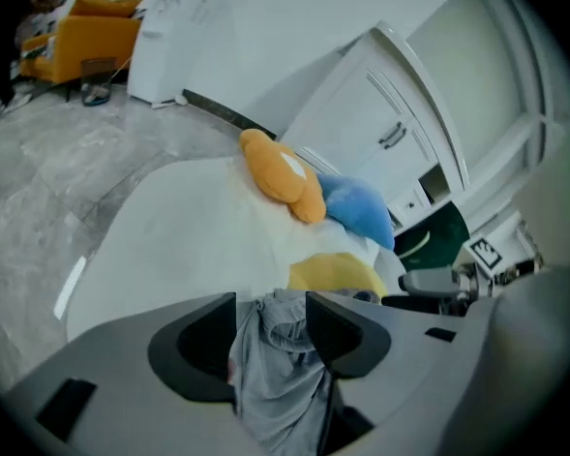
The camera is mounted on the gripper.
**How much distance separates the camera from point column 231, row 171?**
about 10.7 inches

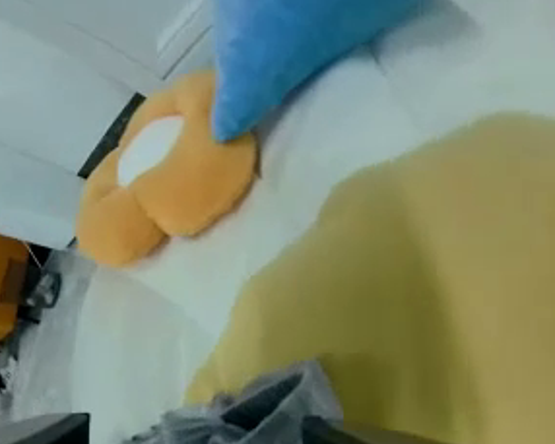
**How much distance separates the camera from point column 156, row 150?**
about 12.7 inches

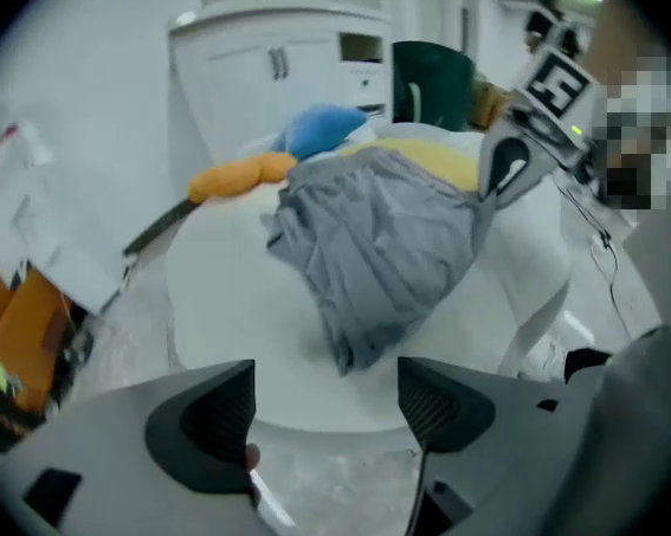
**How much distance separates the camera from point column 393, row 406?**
about 4.5 inches

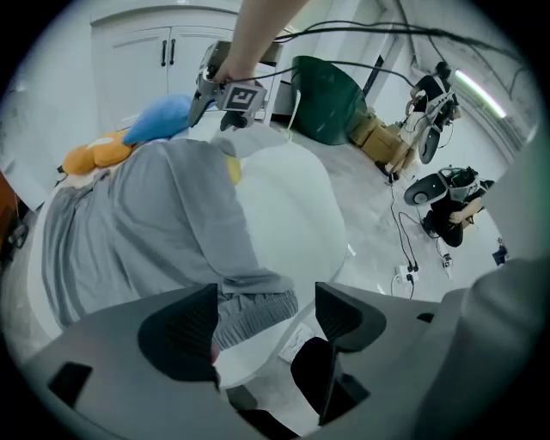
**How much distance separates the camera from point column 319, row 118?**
about 39.8 inches

